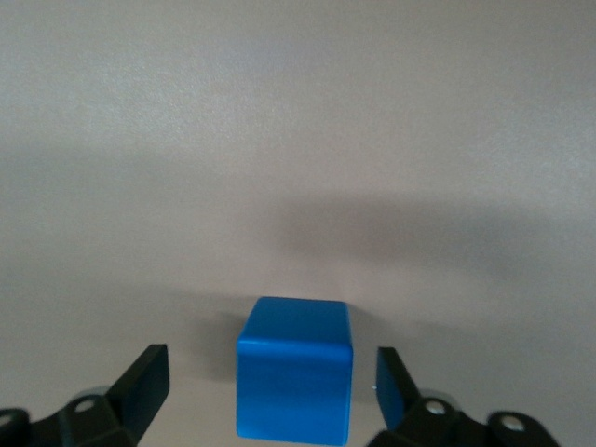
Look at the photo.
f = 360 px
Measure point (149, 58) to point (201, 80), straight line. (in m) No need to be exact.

0.03 meters.

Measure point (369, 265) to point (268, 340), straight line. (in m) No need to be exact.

0.07 meters.

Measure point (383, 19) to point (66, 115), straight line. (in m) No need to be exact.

0.16 meters.

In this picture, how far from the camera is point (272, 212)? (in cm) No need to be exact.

18 centimeters.

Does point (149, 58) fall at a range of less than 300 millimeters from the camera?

Yep.

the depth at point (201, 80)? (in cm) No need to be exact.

18 centimeters.

